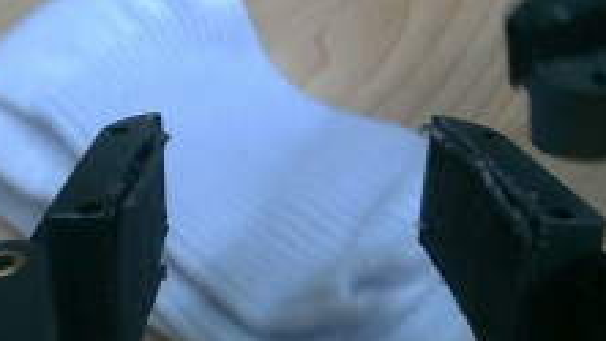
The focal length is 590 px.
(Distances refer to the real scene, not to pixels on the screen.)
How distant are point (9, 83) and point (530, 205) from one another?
0.119m

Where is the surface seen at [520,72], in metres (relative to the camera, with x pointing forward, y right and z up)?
(0.141, 0.049, 0.023)

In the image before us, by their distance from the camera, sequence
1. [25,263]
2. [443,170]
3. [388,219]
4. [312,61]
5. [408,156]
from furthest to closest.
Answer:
[312,61] → [408,156] → [388,219] → [443,170] → [25,263]

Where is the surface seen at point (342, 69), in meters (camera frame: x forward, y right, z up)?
(0.208, 0.013, 0.035)

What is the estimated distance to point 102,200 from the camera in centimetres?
7.0

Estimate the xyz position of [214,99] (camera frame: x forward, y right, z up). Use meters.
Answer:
(0.162, -0.025, 0.020)

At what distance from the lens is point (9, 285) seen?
0.059 meters

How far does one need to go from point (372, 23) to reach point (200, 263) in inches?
5.31

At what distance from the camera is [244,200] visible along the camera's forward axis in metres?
0.144

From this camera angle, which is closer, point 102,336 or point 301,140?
point 102,336

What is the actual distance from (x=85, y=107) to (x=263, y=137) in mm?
47

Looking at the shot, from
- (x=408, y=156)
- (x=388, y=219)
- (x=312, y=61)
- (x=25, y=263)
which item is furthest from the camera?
(x=312, y=61)

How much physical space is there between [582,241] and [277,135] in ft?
0.330

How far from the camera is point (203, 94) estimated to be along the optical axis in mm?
161

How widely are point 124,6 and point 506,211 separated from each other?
119 mm

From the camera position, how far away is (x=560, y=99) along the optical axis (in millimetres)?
114

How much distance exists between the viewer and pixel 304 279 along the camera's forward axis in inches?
4.67

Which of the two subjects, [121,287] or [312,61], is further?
[312,61]

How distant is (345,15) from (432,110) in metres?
0.049

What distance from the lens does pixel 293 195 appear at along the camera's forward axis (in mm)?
147

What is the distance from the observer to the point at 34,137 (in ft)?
0.445

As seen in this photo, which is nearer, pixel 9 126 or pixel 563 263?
pixel 563 263

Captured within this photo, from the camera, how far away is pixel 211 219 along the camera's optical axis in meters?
0.133
